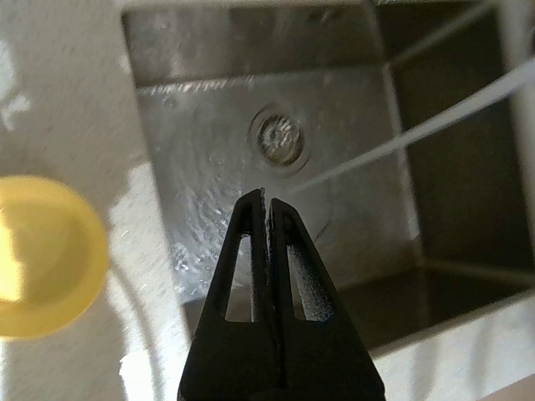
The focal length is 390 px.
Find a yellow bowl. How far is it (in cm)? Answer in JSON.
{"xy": [18, 251], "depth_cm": 32.7}
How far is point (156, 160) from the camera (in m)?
0.602
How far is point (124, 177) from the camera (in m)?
0.360
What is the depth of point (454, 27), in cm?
58.6
